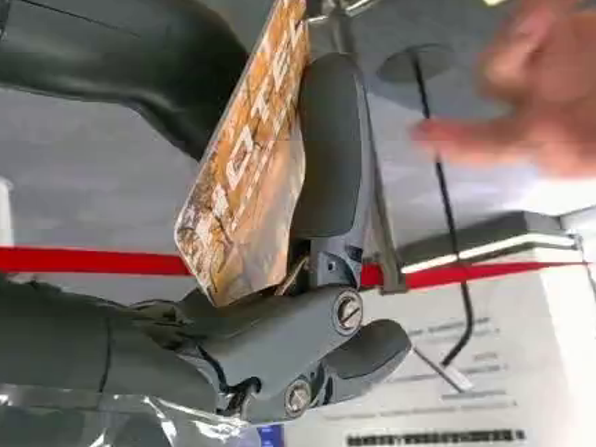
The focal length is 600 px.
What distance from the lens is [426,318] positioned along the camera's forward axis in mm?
5821

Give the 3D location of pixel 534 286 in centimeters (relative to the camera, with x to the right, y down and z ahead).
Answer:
(197.7, 52.0, 506.8)

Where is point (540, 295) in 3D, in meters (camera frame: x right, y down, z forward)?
(2.006, 0.596, 5.029)

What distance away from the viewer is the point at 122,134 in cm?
247.3

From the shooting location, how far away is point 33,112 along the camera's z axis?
2143 millimetres

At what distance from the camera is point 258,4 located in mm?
1312

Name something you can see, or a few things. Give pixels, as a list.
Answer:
- card (250,163)

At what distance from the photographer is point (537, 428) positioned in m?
4.905

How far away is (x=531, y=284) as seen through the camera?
5081 mm

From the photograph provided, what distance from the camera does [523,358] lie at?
16.563ft

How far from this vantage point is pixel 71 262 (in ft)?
3.006
